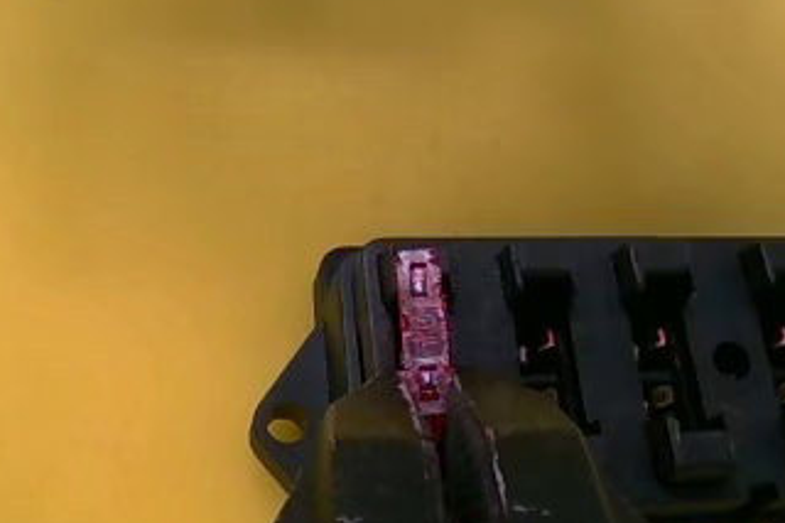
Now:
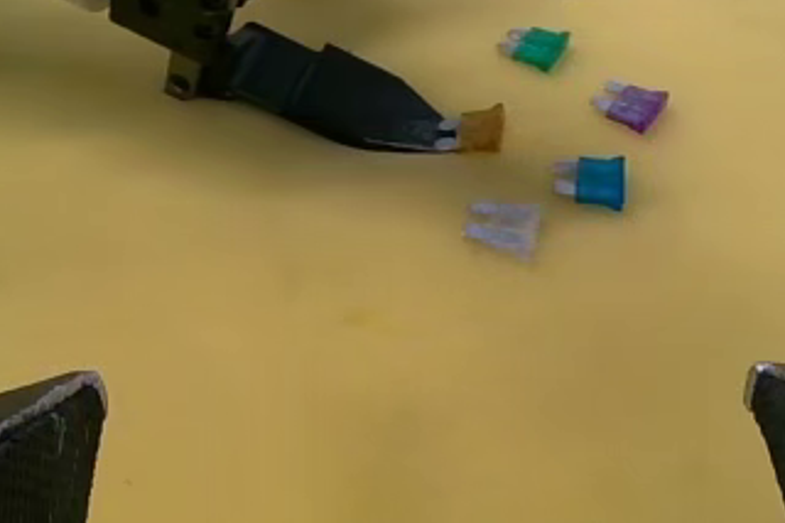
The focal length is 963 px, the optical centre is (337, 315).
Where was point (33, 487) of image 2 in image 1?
on the gripper
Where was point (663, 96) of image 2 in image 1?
out of view
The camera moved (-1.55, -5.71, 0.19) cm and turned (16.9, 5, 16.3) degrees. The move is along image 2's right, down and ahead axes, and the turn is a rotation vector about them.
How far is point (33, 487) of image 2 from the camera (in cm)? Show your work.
Same point in image 1: it moves with the camera, so can't triangulate
Depth by eye ≈ 8.1 cm
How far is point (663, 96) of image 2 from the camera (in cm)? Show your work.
Same point in image 1: out of view, so can't triangulate
Depth by eye ≈ 28.6 cm
